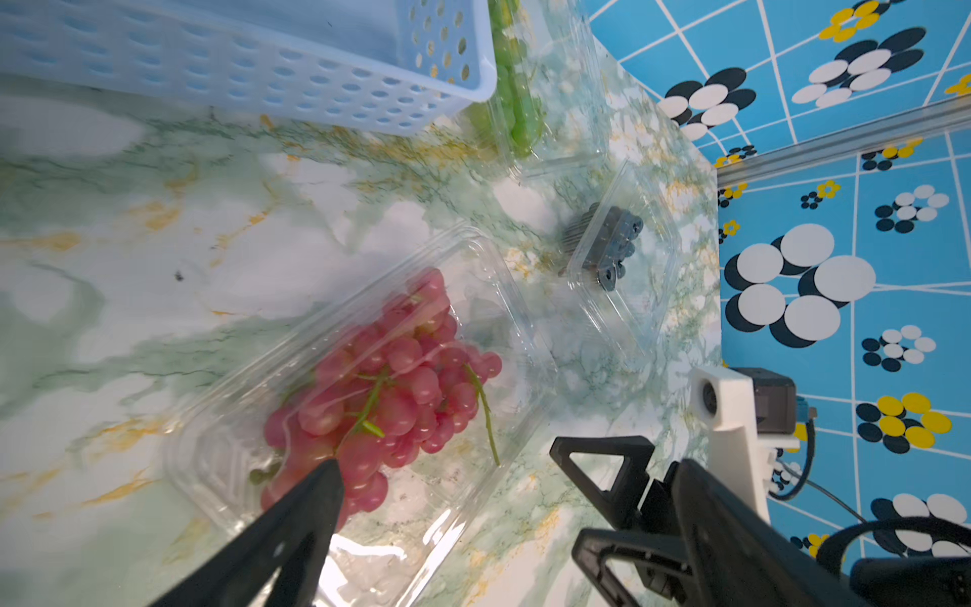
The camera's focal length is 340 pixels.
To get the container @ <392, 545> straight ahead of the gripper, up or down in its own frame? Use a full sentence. In the gripper frame, the vertical direction toward the container @ <392, 545> is down.
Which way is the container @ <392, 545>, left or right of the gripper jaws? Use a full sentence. In this image, the container @ <392, 545> sits on the gripper's left.
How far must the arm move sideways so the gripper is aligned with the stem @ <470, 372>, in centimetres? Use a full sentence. Lining my fingers up with the stem @ <470, 372> takes a sideways move of 2.1 cm to the left.
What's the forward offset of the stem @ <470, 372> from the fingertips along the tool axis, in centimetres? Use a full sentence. The forward distance from the fingertips along the gripper's pointing direction to the stem @ <470, 372> is 11.4 cm.
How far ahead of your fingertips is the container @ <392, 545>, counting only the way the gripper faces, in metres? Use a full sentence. In the pointing direction, the distance still to close between the jaws and the container @ <392, 545> is 0.066 m.
